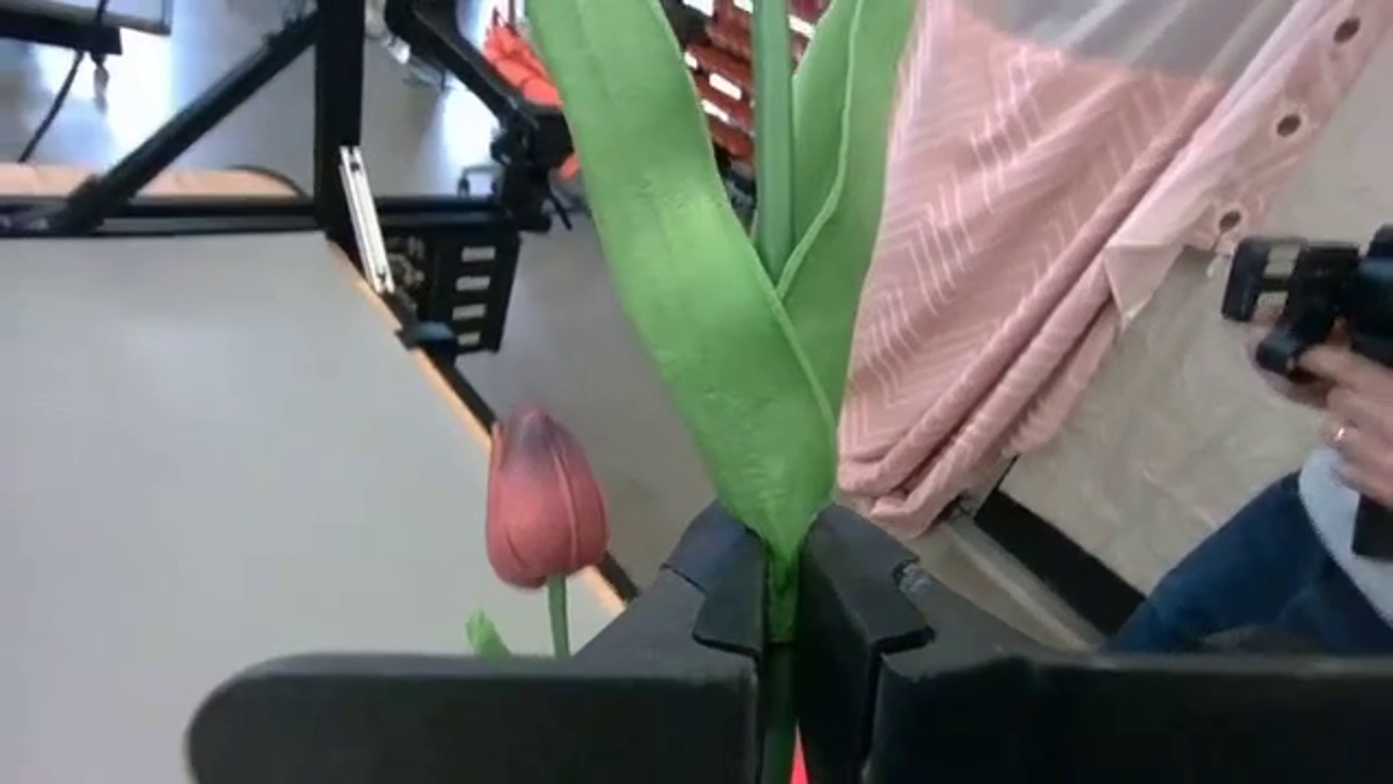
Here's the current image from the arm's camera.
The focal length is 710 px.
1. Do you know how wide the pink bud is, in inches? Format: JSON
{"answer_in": 1.1}
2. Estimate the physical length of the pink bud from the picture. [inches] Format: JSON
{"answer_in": 1.7}
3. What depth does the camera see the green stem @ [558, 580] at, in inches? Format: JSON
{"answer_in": 7.0}
